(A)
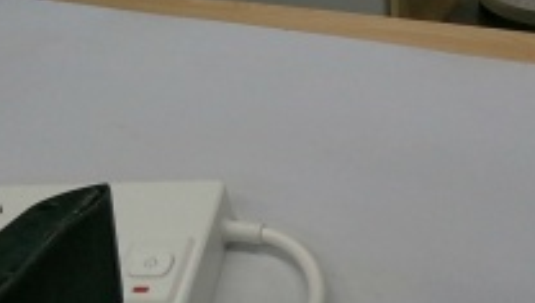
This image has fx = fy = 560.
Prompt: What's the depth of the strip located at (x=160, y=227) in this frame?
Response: About 26.3 cm.

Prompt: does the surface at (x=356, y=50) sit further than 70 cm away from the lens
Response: No.

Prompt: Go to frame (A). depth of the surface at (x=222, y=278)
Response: About 26.2 cm.

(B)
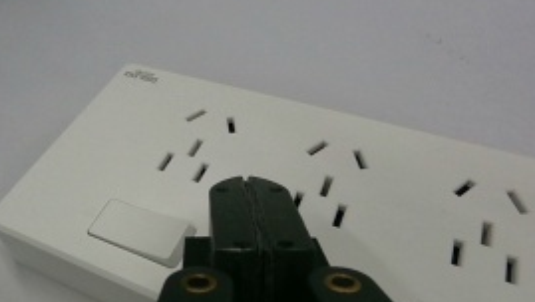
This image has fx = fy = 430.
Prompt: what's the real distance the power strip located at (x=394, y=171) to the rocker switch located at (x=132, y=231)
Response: About 8.1 cm.

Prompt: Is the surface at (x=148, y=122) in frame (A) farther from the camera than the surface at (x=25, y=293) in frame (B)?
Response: Yes.

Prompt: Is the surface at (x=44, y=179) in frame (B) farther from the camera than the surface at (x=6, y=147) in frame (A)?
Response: No.

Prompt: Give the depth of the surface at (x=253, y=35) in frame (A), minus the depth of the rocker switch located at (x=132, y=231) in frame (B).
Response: 37.8 cm.

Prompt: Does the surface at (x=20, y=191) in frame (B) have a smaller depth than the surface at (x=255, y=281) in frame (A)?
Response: Yes.

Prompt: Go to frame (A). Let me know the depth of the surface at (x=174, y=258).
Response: About 24.2 cm.

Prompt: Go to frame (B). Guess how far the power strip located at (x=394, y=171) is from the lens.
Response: About 13.8 cm.

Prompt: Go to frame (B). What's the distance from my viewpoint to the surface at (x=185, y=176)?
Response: About 13.4 cm.

